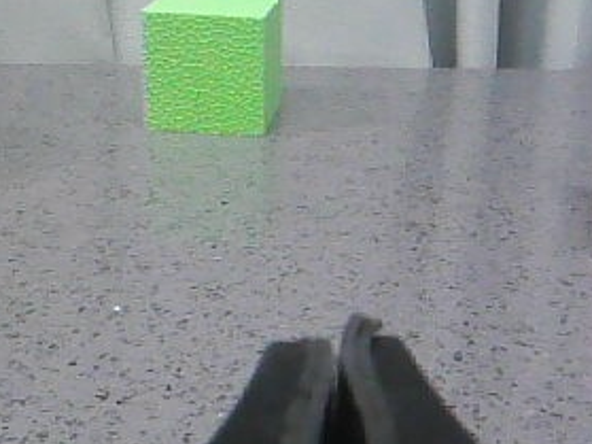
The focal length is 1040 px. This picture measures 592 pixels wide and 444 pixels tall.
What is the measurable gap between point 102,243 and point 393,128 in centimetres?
19.1

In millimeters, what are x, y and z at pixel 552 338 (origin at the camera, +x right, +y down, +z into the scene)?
(81, 37, 330)

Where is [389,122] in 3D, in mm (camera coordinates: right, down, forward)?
(49, -52, 536)

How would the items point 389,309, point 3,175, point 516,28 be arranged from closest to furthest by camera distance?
point 389,309, point 3,175, point 516,28

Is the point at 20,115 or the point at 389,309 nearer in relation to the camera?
the point at 389,309

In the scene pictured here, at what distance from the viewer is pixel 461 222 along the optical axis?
1.368 feet

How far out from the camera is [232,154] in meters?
0.487

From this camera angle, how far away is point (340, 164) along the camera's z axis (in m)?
0.478

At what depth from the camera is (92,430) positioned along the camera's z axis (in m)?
0.283

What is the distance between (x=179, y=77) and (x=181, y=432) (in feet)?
0.839

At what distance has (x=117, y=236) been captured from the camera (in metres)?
0.399

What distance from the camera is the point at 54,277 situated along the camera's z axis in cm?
36.6

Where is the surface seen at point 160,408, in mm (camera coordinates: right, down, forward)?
(-37, 51, 292)

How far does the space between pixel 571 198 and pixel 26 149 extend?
0.249 m

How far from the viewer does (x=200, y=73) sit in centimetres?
50.1

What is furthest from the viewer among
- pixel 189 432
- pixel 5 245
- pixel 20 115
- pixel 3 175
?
pixel 20 115

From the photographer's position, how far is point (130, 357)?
31.8 cm

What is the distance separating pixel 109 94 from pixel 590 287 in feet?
1.017

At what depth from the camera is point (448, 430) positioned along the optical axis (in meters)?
0.096

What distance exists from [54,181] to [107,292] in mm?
111

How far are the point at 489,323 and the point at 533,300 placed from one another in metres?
0.024

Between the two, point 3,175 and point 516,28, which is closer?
point 3,175

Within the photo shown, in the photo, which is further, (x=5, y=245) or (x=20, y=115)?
(x=20, y=115)
